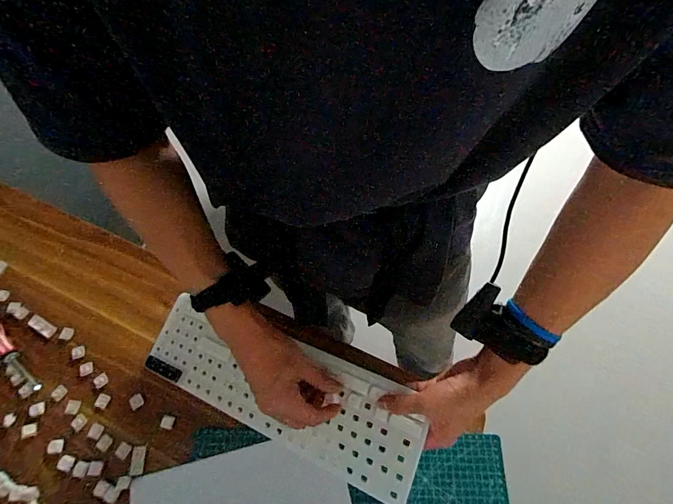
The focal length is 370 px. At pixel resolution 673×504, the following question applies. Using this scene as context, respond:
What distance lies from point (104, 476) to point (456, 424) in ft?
1.645

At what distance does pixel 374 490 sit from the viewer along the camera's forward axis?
1.417 ft

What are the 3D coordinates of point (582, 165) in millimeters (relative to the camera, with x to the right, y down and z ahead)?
(238, -84, 355)

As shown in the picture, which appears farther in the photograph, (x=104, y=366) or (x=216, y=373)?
(x=104, y=366)

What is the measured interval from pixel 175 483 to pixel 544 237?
58.1 centimetres

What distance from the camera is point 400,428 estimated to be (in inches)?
17.33

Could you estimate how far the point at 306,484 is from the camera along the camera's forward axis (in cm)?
51.4

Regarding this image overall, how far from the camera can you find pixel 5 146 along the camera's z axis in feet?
2.197

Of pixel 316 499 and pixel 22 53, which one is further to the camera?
pixel 316 499

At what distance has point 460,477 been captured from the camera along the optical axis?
0.518 meters

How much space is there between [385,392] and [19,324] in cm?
63.6

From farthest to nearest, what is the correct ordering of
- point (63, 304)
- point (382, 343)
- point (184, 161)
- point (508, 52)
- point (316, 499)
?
point (382, 343), point (63, 304), point (316, 499), point (184, 161), point (508, 52)

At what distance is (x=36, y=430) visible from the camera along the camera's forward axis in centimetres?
56.1

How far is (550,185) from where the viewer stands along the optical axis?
1.260 ft

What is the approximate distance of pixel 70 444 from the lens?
21.62 inches

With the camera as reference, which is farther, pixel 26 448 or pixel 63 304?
pixel 63 304

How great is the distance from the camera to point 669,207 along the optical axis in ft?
1.003

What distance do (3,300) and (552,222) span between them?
2.855ft

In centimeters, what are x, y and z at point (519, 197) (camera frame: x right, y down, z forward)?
(20.7, -6.2, 41.4)

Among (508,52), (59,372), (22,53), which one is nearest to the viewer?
(508,52)

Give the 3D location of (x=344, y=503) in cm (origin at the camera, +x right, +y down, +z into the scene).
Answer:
(1.1, 34.9, 50.9)

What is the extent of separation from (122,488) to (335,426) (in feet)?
1.082

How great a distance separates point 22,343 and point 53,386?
10.1cm
